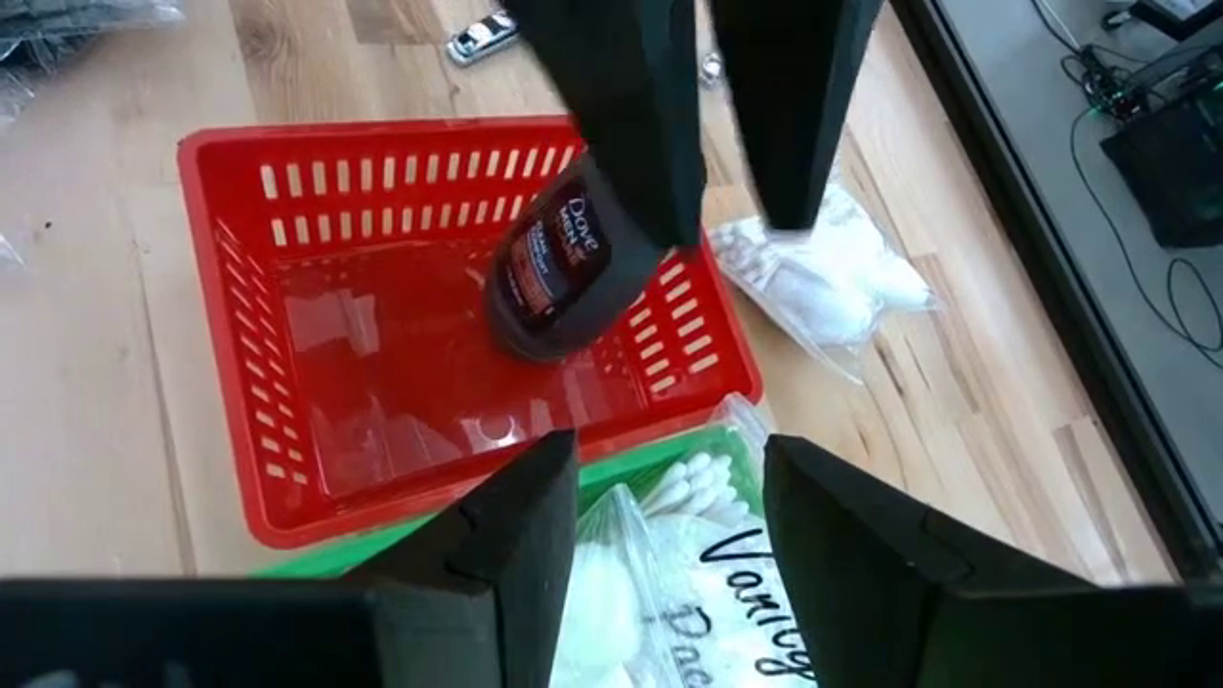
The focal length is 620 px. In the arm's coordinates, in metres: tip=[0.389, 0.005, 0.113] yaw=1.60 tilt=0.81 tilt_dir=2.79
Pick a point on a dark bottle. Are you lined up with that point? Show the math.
Dark bottle: pixel (576, 264)
Where the gripper would land if it went straight down: (511, 524)
Offset right in the picture: about -0.004 m
Offset up in the picture: about 0.060 m
Picture right, in the arm's axes = (cos(yaw), sin(yaw)) = (cos(1.60), sin(1.60)) = (-0.029, 1.000)
Picture up, in the arm's axes = (-sin(yaw), cos(yaw)) = (-1.000, -0.029)
Move = offset right * picture right + offset up * picture up = -0.004 * (-0.029, 1.000) + 0.060 * (-1.000, -0.029) = (-0.060, -0.006) m
Target = tip + move = (0.389, 0.005) + (-0.060, -0.006) = (0.329, -0.001) m
Length of the move = sqrt((-0.060)^2 + (-0.006)^2) = 0.060 m
Lined up (within 0.02 m)? 0.060 >= 0.02, so no
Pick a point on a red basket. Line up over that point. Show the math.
Red basket: pixel (350, 213)
Where the gripper would land if it went straight down: (511, 524)
Offset right in the picture: about -0.067 m
Offset up in the picture: about 0.097 m
Picture right, in the arm's axes = (cos(yaw), sin(yaw)) = (cos(1.60), sin(1.60)) = (-0.029, 1.000)
Picture up, in the arm's axes = (-sin(yaw), cos(yaw)) = (-1.000, -0.029)
Move = offset right * picture right + offset up * picture up = -0.067 * (-0.029, 1.000) + 0.097 * (-1.000, -0.029) = (-0.095, -0.070) m
Target = tip + move = (0.389, 0.005) + (-0.095, -0.070) = (0.294, -0.065) m
Length of the move = sqrt((-0.095)^2 + (-0.070)^2) = 0.118 m
Lined up already (within 0.02 m)? 0.118 >= 0.02, so no
